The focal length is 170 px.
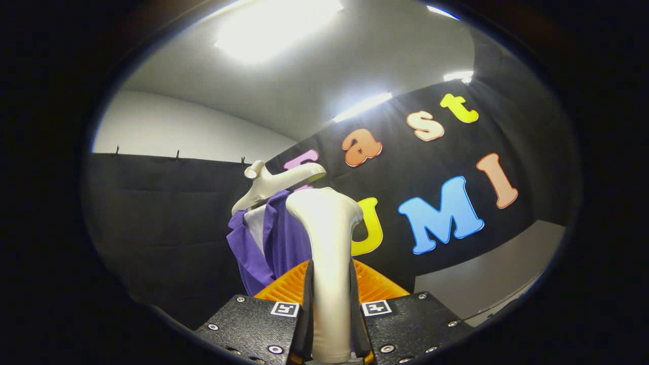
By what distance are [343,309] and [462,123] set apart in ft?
3.375

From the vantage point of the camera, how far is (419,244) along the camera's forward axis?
25.19 inches

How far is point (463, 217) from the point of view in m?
0.559

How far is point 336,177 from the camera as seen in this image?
946mm

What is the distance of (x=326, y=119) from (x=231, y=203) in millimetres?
2684

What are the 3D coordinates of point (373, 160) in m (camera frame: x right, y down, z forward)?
(0.236, -0.175, 0.862)

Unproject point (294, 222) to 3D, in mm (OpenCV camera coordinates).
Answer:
(-72, 78, 324)

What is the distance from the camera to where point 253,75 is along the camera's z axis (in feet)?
4.900

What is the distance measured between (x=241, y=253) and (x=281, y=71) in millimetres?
2351

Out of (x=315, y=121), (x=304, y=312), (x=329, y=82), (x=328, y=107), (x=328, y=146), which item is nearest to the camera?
(x=304, y=312)

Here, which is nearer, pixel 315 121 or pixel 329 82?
pixel 329 82

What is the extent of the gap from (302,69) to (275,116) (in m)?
1.172

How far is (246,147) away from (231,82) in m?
1.145

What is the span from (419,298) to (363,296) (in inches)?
1.34

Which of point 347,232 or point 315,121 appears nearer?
point 347,232

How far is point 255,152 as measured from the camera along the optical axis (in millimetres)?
2273

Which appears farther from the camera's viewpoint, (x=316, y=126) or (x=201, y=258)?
(x=316, y=126)

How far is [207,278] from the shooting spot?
0.596 metres

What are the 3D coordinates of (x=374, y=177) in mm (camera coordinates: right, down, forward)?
(232, -69, 837)

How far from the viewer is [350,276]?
0.365 ft

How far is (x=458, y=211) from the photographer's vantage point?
1.896 feet

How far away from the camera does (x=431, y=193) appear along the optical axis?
66.8 centimetres

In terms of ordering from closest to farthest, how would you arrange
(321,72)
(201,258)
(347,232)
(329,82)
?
(347,232)
(201,258)
(321,72)
(329,82)
